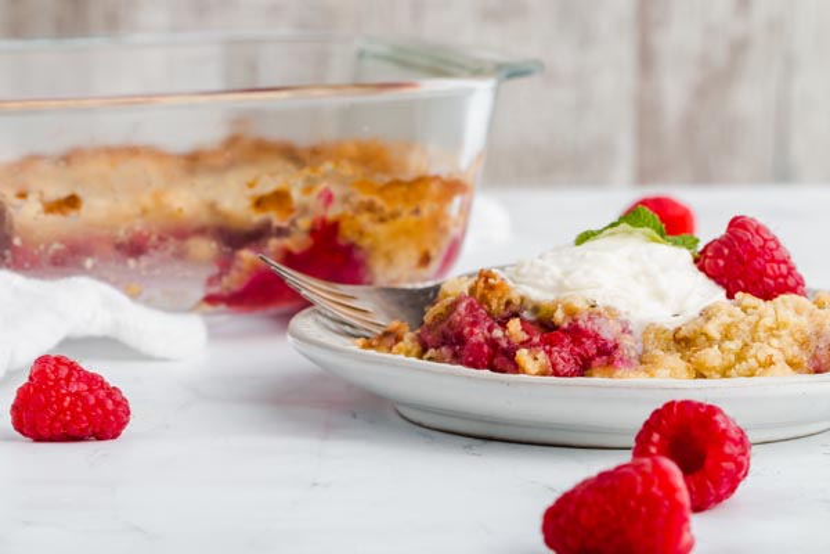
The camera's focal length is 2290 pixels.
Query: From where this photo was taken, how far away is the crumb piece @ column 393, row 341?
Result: 50.2 cm
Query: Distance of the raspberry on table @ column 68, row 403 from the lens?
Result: 47.6 cm
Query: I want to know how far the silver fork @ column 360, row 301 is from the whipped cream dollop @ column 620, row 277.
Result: 6.8 cm
